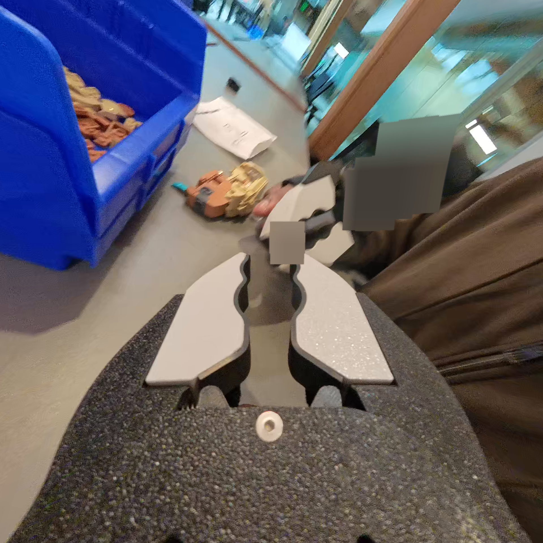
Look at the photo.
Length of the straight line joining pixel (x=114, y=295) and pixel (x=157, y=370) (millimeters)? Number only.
119
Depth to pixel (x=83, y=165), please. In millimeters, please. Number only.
86
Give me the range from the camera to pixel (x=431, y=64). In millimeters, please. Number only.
3363
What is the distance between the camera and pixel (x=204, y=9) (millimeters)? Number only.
3084
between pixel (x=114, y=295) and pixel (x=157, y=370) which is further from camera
pixel (x=114, y=295)
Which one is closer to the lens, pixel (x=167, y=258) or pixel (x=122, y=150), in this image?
pixel (x=122, y=150)
